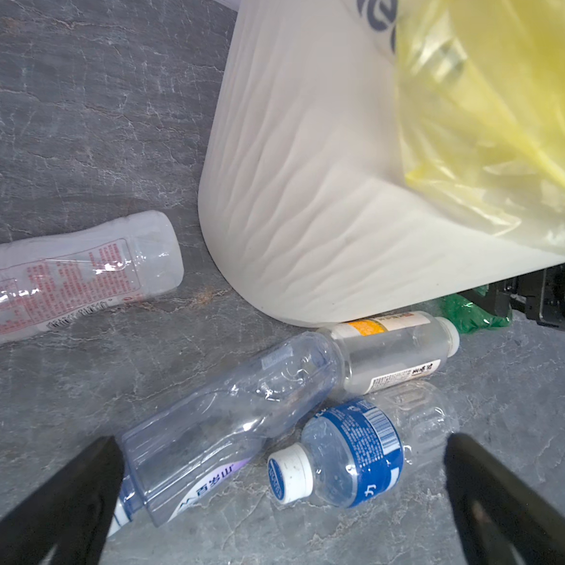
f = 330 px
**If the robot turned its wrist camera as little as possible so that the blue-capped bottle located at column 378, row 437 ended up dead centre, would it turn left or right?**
Right

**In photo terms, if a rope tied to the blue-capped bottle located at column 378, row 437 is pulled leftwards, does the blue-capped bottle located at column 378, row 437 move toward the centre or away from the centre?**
Toward the centre

